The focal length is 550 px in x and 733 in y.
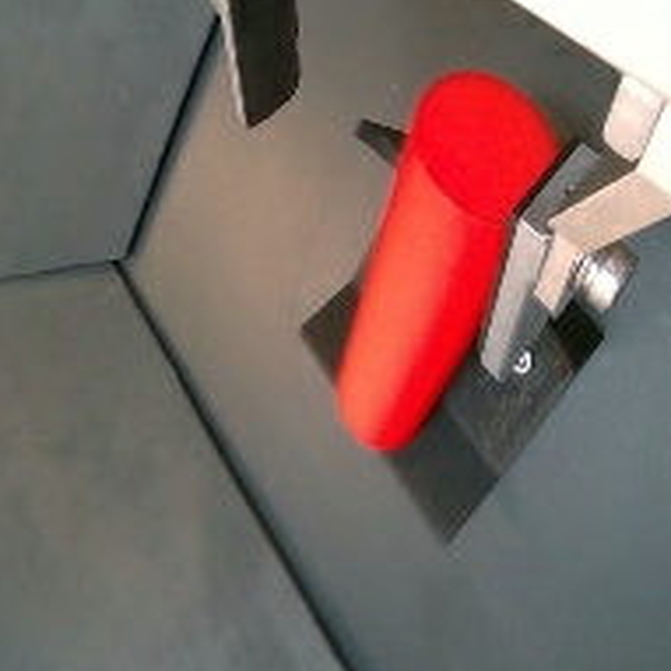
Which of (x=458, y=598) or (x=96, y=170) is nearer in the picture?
(x=458, y=598)

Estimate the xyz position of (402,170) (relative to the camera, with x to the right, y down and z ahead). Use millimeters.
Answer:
(23, -42, 184)

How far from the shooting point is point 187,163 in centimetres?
40.8

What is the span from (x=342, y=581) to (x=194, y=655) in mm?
102

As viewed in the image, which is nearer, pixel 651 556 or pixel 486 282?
pixel 486 282

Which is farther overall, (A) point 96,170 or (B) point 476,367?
(A) point 96,170

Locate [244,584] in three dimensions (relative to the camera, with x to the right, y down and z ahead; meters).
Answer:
(-0.061, 0.126, 0.375)

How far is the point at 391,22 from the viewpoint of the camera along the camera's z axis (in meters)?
0.307

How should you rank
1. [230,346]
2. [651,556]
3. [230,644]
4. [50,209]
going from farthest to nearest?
[50,209], [230,346], [230,644], [651,556]

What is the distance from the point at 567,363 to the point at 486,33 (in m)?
0.146

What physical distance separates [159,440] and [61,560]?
0.284 ft

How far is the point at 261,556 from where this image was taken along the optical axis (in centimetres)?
38.1

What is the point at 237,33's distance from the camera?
14.0 centimetres

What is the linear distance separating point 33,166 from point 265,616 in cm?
30.1

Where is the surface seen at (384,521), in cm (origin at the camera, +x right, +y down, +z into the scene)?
(3.0, 8.6, 34.1)

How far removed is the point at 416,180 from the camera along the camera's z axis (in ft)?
0.560

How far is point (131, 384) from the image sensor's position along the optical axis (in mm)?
424

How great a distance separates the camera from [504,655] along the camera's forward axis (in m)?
0.306

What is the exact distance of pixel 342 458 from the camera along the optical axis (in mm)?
354

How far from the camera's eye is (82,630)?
14.50 inches

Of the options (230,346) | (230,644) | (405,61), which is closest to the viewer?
(405,61)

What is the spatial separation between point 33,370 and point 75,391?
3.9 cm

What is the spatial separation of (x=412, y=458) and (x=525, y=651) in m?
0.102
